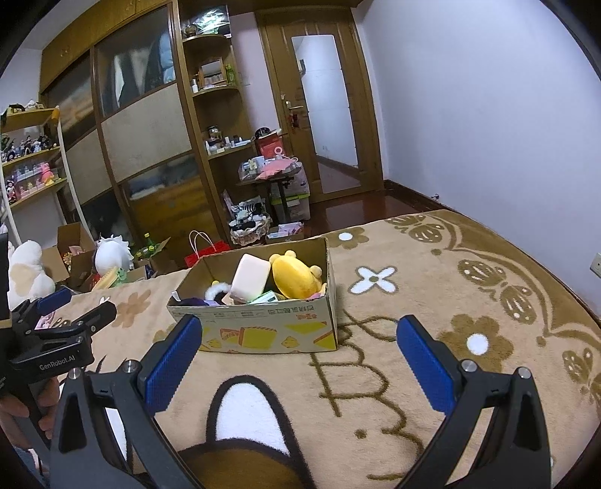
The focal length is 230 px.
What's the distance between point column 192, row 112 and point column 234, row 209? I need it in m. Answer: 0.724
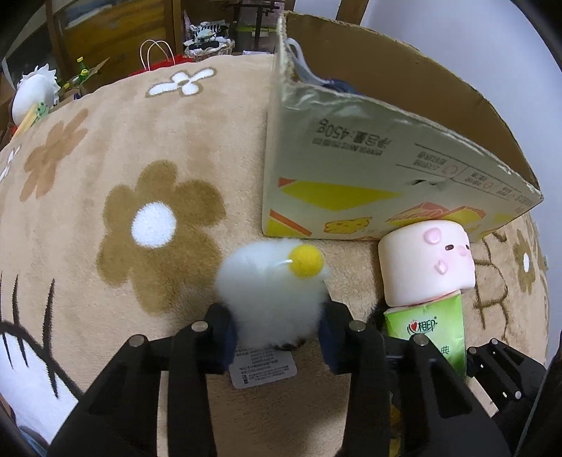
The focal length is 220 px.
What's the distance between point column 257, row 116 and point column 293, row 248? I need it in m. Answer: 0.156
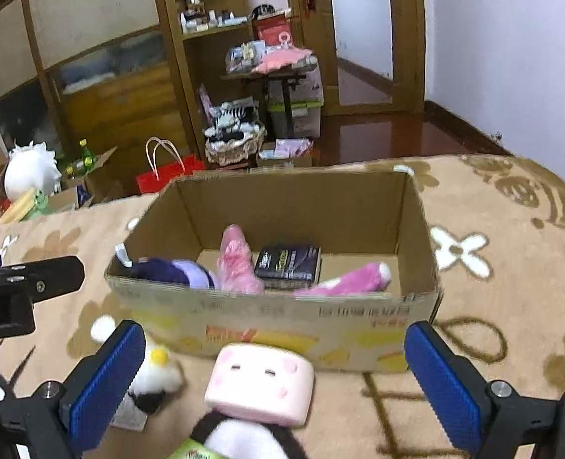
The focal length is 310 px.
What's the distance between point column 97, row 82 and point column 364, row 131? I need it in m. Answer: 1.554
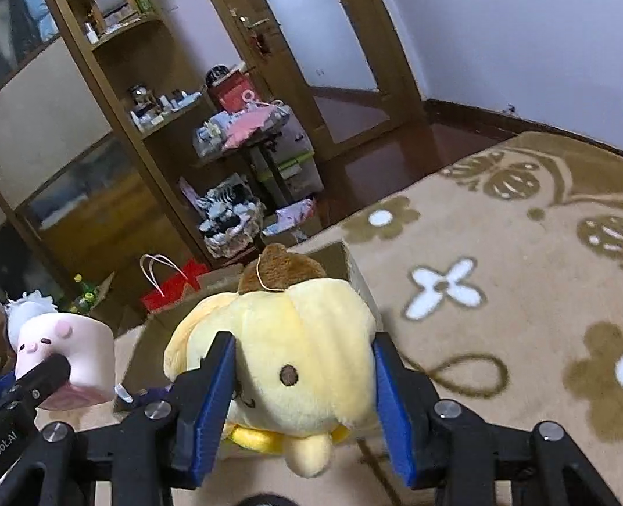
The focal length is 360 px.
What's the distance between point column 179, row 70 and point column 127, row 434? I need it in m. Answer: 1.677
